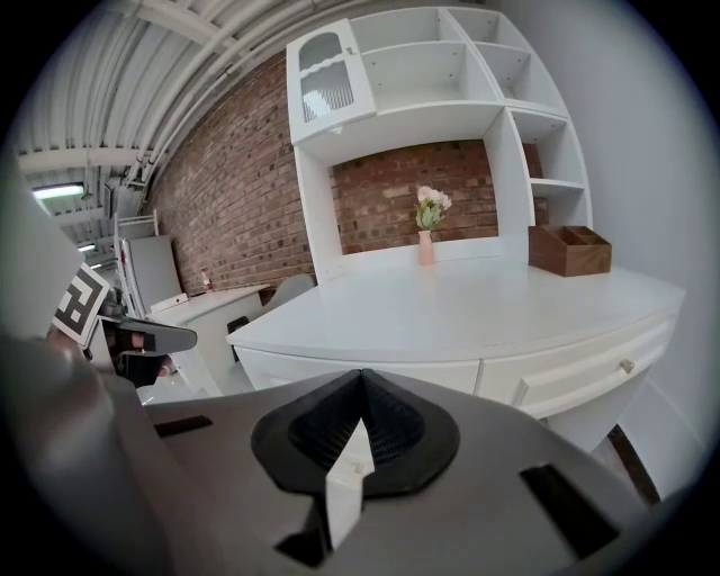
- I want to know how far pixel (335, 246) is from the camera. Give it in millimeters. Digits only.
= 740
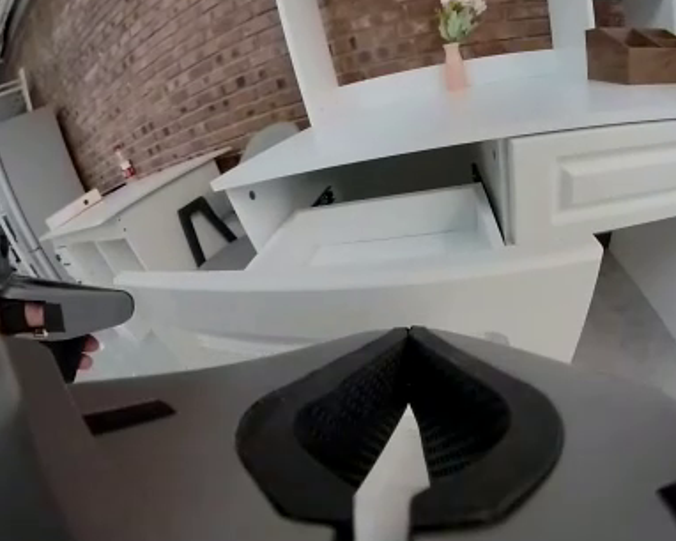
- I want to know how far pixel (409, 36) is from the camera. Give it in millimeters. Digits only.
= 607
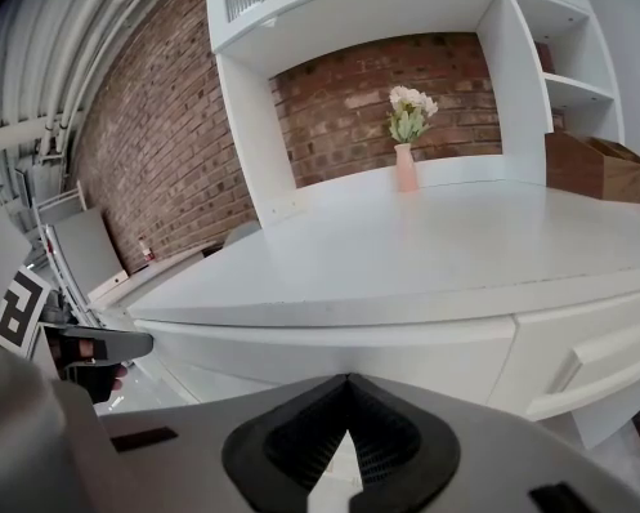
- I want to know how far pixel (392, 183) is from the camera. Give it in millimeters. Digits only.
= 575
